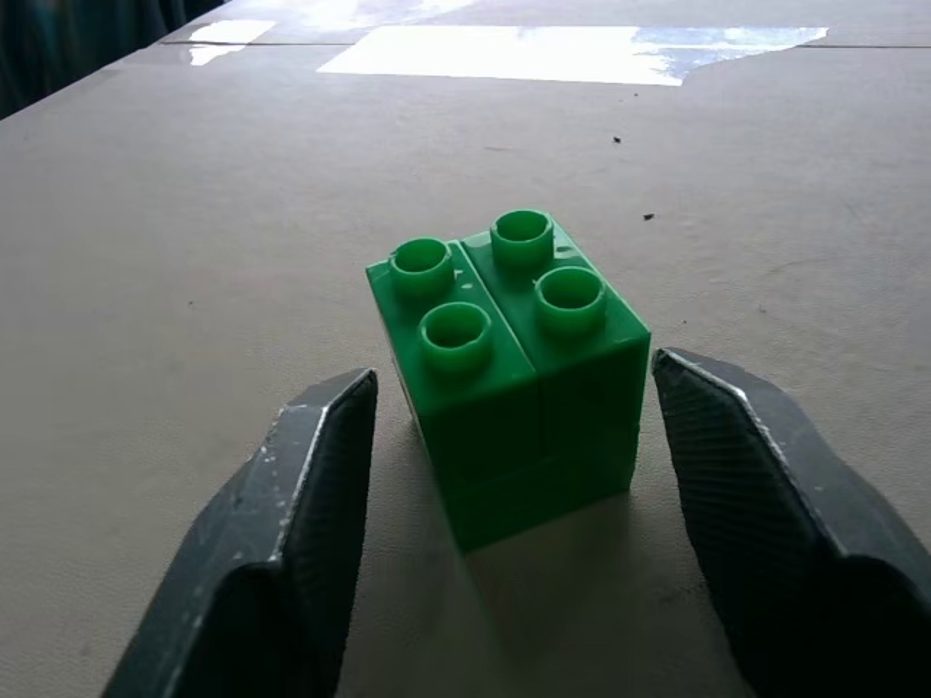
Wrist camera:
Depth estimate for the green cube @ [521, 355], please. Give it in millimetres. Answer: 84 mm, roughly.
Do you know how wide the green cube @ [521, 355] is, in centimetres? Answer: Around 3.5 cm across.
